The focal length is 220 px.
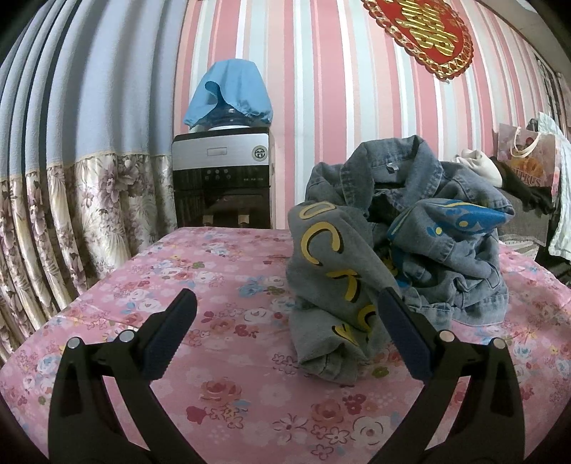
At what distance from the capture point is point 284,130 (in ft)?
3.087

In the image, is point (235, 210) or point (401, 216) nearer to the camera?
point (401, 216)

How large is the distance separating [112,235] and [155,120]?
619mm

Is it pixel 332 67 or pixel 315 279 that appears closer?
pixel 315 279

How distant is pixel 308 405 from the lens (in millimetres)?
138

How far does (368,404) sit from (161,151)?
1096 millimetres

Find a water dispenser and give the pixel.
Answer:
(221, 178)

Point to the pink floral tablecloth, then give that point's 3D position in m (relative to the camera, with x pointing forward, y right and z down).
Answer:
[221, 285], at (0.326, -0.098, 0.087)

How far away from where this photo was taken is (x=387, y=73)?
0.803 metres

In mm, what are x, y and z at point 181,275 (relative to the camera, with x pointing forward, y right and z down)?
(349, -181, 79)

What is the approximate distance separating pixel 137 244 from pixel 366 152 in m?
0.739

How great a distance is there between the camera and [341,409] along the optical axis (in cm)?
13.1

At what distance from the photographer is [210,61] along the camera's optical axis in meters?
0.826

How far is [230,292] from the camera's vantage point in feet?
1.019

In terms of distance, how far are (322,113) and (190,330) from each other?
0.985m

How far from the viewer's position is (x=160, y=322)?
7.4 cm

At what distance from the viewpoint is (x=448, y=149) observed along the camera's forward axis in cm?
89.2

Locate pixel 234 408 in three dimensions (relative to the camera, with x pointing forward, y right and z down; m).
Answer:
(0.134, -0.041, 0.147)

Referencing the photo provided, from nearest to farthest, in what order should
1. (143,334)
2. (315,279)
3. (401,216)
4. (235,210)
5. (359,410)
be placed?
(143,334) → (359,410) → (315,279) → (401,216) → (235,210)

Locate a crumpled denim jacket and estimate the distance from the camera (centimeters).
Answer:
(428,228), 21.8 centimeters

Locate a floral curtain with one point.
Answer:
[71, 221]
